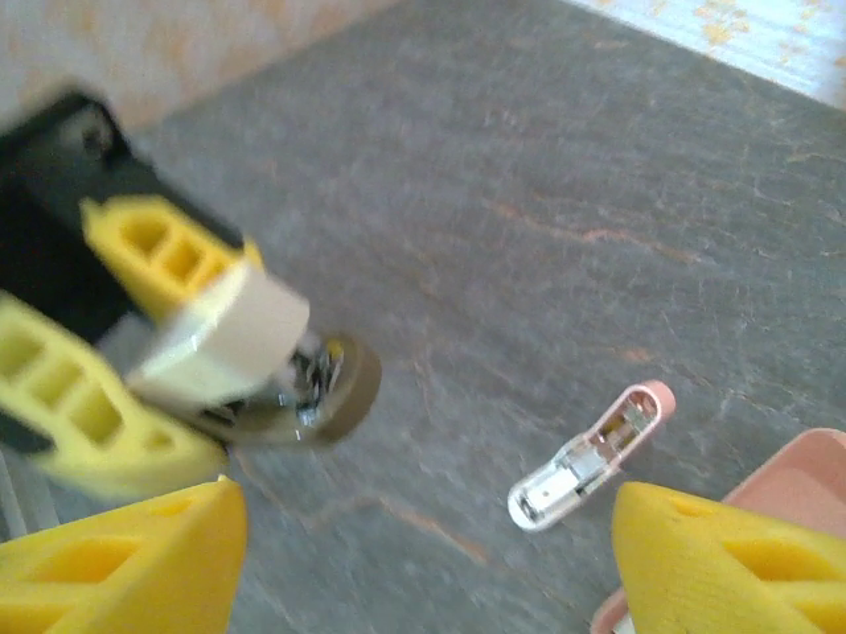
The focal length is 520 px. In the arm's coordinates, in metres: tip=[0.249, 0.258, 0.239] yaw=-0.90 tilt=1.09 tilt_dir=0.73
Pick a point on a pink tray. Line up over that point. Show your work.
Pink tray: at (797, 488)
Spot straight below the gripper: (473, 625)
Gap right in the picture ≈ 0.189 m
Gap up in the picture ≈ 0.064 m
Picture right, in the arm's axes = (cos(yaw), sin(yaw)) = (cos(-0.90), sin(-0.90)) = (0.622, -0.783)
Picture up, in the arm's axes = (-sin(yaw), cos(yaw)) = (0.783, 0.622)
Move = gap right × picture right + gap up × picture up = 0.189 × (0.622, -0.783) + 0.064 × (0.783, 0.622) = (0.168, -0.108) m
New position = tip + move = (0.249, 0.258) + (0.168, -0.108) = (0.417, 0.150) m
Length of the move = √(0.168² + (-0.108)²) = 0.200 m
Lined up before the move (within 0.02 m)? 0.200 ≥ 0.02, so no
